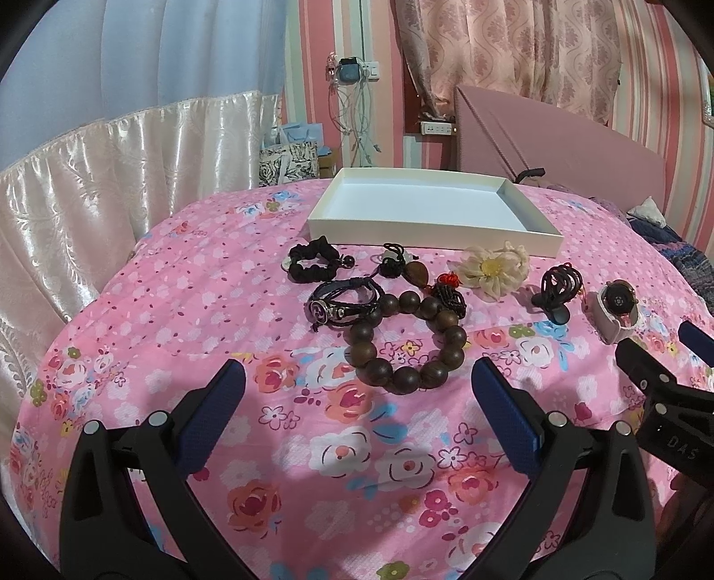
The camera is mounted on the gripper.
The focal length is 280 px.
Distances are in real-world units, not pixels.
| distance between pixel <544, 89> and pixel <395, 270> | 1501 millimetres |
| which farther pixel <171, 167> or pixel <478, 354> | pixel <171, 167> |
| pixel <156, 241> rearward offset from pixel <213, 390> | 286 millimetres |
| pixel <395, 270> z-depth | 275 millimetres |
